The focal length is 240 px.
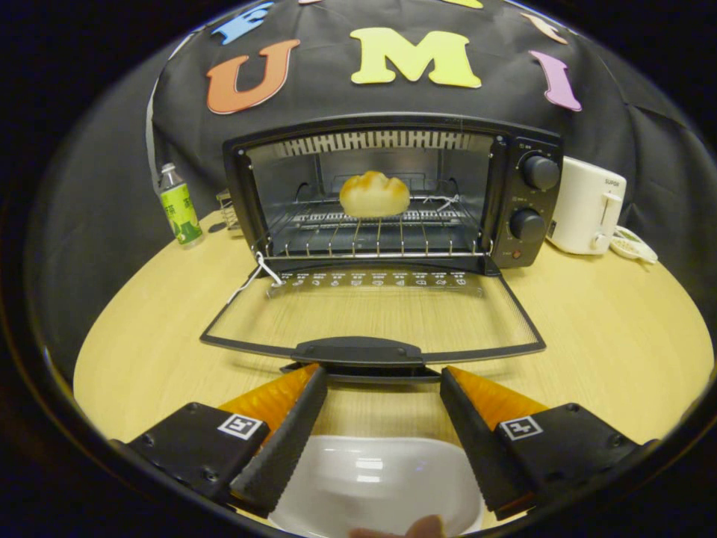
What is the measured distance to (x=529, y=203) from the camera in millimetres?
183

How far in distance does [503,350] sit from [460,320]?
82mm

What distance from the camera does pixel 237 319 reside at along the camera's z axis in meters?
0.230

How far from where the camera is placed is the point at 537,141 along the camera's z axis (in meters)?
0.143

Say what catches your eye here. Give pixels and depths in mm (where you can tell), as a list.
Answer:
- pale golden bun [374, 194]: 230 mm
- wire rack [373, 232]
- small white dish [635, 245]
- oven door [373, 317]: 220 mm
- white bowl [381, 486]
- bottle [178, 205]

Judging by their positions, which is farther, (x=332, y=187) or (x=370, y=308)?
(x=332, y=187)

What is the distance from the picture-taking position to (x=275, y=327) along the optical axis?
218mm

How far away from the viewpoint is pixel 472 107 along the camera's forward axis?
0.444 m

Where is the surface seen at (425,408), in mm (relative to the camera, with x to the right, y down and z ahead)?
(44, 111, 139)

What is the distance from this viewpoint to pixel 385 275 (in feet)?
0.904

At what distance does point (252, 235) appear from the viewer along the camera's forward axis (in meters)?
0.252

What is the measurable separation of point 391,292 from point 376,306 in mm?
28

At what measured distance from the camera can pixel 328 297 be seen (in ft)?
0.824

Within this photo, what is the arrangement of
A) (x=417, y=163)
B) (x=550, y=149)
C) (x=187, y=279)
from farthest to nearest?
1. (x=417, y=163)
2. (x=187, y=279)
3. (x=550, y=149)

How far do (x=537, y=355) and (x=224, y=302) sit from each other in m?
0.330

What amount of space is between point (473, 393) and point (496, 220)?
0.606 feet

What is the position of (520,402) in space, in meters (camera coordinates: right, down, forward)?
(0.072, 0.070, 0.077)
